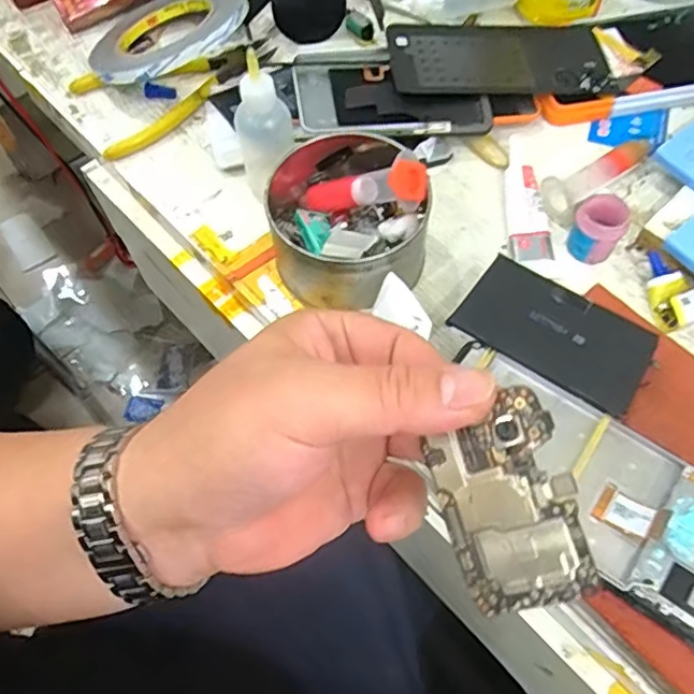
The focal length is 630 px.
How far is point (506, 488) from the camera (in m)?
0.199
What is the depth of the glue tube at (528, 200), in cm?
40.8
